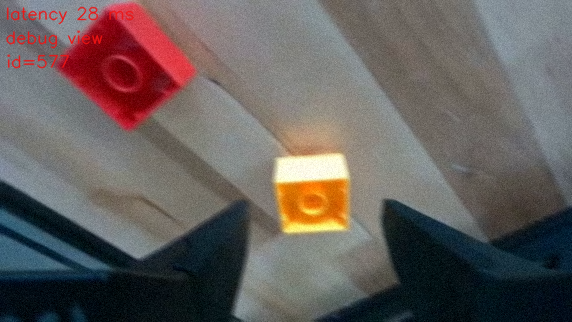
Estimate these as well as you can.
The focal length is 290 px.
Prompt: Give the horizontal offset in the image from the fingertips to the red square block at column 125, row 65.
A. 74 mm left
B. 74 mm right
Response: A

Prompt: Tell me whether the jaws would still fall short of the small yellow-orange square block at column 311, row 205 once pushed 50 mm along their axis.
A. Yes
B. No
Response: B

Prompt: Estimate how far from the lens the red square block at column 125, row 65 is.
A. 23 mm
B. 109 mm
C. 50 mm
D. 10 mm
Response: B

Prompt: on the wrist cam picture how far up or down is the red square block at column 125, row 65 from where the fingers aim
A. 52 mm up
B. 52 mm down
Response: A

